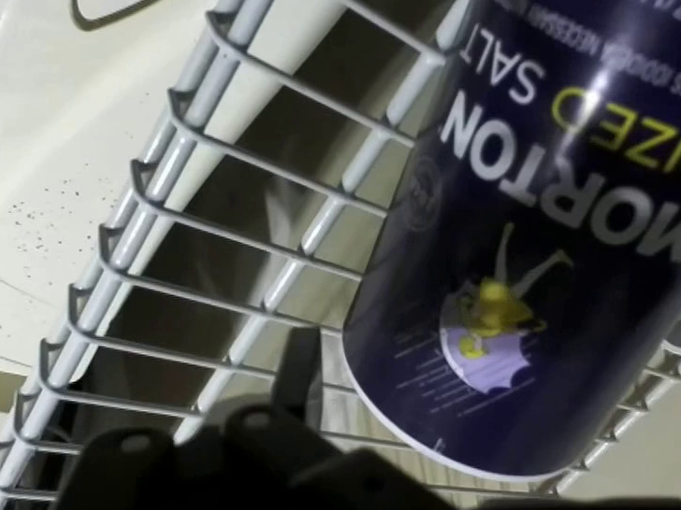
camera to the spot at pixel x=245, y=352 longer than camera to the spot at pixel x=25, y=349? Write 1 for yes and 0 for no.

0

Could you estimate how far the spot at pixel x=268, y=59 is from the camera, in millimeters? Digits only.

365

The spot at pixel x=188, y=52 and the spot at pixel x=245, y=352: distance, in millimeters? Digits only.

194

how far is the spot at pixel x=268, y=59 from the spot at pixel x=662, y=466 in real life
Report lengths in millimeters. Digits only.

311

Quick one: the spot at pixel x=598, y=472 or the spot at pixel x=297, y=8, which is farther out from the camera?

spot at pixel x=598, y=472

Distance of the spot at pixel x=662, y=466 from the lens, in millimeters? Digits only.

372

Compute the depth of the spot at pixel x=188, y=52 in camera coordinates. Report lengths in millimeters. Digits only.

365

